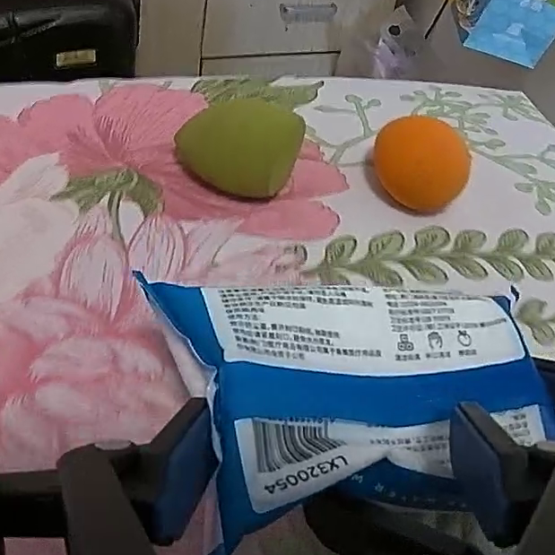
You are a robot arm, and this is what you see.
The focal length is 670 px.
What gripper opening do I need for the olive-green teardrop-shaped sponge at (240, 145) (cm)?
Answer:
4.8
Tell me the width of the orange soft ball at (420, 153) in the real world. Use cm.
Answer:
4.2
The olive-green teardrop-shaped sponge at (240, 145) to the orange soft ball at (420, 153), how far (cm)?
Answer:
7.5
How far is the olive-green teardrop-shaped sponge at (240, 145) from me, looking through this camera (cm)?
Answer:
25.7
